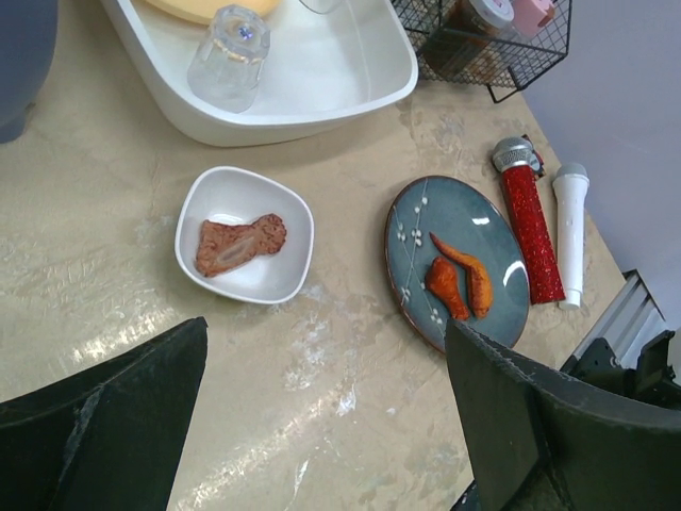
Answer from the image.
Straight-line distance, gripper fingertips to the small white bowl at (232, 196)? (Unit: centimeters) 23
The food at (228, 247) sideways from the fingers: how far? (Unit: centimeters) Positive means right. -9
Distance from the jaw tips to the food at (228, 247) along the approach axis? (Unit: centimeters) 15
